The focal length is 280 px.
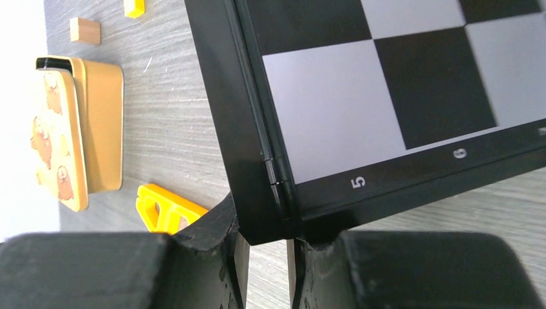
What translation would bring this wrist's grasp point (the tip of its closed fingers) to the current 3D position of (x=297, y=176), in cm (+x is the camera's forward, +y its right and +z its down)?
(-6.1, 1.0, -1.0)

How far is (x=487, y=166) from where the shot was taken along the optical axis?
0.320 feet

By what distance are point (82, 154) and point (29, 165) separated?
44.1 cm

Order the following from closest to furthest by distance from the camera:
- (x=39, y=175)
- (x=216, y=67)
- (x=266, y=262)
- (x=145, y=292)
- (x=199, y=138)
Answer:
1. (x=145, y=292)
2. (x=216, y=67)
3. (x=266, y=262)
4. (x=199, y=138)
5. (x=39, y=175)

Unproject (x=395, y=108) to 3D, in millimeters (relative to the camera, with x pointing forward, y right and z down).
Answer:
(95, 41, -16)

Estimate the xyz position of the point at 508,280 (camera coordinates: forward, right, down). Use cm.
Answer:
(3.1, 2.6, 1.4)

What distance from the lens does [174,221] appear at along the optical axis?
1.003 ft

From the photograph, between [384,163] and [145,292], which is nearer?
[145,292]

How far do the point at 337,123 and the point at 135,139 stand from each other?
34.6cm

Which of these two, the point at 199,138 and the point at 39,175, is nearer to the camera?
the point at 199,138

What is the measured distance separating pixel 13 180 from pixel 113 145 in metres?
0.45

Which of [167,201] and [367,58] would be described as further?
[167,201]

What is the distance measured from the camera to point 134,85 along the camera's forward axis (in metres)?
0.36

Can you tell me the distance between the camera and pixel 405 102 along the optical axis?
0.10 meters

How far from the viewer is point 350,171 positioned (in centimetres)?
9.1

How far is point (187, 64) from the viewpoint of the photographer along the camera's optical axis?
28.4 cm

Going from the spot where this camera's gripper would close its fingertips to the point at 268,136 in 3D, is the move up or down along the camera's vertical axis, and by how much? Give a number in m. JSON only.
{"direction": "up", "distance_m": 0.023}

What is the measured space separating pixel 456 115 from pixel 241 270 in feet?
0.32

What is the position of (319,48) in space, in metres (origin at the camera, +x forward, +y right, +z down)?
(0.093, 0.015, -0.036)

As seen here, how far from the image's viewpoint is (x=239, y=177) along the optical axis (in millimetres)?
87

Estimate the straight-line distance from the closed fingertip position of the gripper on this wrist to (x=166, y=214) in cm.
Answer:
20.2

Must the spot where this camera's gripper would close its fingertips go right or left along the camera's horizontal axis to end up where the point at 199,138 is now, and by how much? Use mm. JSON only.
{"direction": "left", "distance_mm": 72}

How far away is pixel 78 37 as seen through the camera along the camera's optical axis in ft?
1.29

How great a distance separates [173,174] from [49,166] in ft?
0.80

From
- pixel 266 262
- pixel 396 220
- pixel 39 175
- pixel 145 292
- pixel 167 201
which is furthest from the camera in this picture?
pixel 39 175

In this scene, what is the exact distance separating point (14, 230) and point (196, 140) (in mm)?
662

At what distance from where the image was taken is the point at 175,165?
12.35 inches
